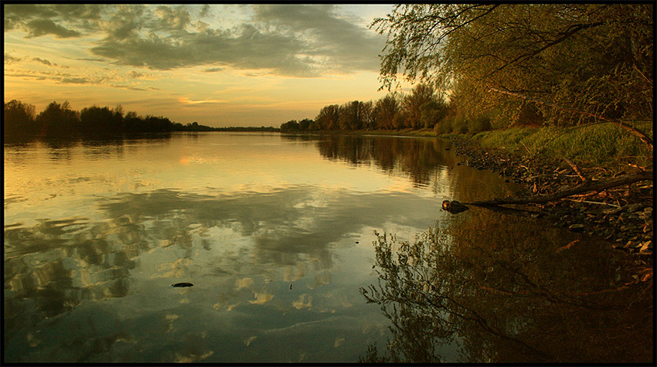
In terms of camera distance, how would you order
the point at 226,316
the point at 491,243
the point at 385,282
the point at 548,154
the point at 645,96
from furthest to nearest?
the point at 548,154 → the point at 645,96 → the point at 491,243 → the point at 385,282 → the point at 226,316

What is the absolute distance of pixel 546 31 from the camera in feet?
39.6

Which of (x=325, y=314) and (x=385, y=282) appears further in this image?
(x=385, y=282)

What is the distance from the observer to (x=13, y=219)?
381 inches

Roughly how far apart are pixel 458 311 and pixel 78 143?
5164 centimetres

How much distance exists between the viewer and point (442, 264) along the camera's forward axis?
726 cm

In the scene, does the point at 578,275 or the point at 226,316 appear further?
the point at 578,275

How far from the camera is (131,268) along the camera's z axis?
264 inches

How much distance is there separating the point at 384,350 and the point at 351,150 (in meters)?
39.1

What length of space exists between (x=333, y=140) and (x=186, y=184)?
203ft

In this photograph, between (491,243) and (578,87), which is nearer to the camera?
(491,243)

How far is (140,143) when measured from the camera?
50719 millimetres

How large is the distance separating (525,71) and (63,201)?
16.0 meters

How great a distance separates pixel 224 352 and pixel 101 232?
5.93m

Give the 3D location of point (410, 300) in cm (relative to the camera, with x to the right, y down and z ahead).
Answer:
(122, 175, 582)

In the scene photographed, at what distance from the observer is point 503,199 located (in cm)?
1141

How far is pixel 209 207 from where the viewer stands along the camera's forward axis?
38.2 feet

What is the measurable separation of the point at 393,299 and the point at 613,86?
956cm

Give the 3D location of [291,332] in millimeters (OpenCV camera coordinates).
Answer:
(-468, 1863, 4848)

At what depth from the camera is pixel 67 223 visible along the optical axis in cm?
945

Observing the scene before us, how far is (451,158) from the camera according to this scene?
33250mm

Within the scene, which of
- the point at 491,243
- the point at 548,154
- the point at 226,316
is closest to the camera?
the point at 226,316

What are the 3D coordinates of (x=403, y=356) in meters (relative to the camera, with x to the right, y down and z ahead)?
(0.87, 2.01, 4.52)
